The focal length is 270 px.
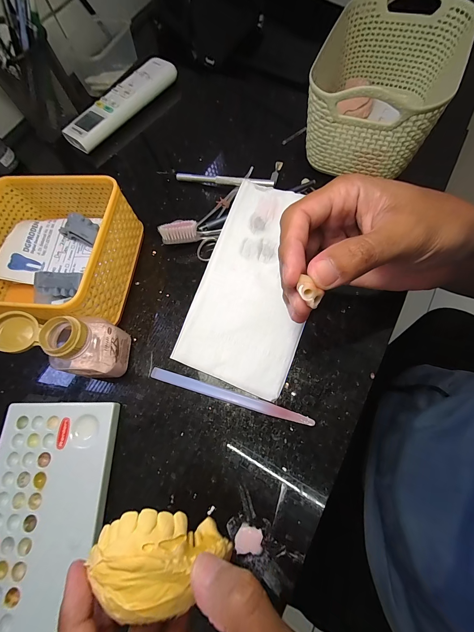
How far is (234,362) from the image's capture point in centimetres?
23.2

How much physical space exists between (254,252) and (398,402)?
30.5 cm

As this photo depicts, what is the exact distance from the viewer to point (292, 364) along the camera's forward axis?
0.751 ft

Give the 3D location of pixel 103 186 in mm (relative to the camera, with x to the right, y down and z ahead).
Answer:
(-126, -122, 253)

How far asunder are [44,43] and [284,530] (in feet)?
1.899

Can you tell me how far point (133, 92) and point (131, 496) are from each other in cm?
46.2

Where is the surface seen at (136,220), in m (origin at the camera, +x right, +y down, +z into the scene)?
(-0.103, -0.098, 0.276)

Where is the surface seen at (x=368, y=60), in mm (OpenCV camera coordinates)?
(153, -297, 313)

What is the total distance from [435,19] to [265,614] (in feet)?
1.573

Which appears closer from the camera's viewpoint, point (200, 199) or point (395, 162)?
point (395, 162)

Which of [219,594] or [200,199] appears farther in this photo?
[200,199]

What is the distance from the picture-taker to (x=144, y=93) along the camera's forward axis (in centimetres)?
36.1

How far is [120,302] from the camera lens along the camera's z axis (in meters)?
0.255

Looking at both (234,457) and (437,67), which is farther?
(437,67)

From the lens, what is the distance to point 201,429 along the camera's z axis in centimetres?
21.8

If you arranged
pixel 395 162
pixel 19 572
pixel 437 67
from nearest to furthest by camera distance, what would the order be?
pixel 19 572
pixel 395 162
pixel 437 67

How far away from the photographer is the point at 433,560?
0.261 m

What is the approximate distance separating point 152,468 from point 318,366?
0.156 metres

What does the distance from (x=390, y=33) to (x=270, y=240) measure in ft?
0.877

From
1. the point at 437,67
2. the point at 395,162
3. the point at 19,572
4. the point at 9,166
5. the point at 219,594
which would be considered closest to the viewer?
the point at 219,594

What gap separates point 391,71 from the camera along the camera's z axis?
1.030 feet

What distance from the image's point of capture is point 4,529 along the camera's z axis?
0.197 m

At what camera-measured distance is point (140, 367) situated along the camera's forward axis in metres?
0.242
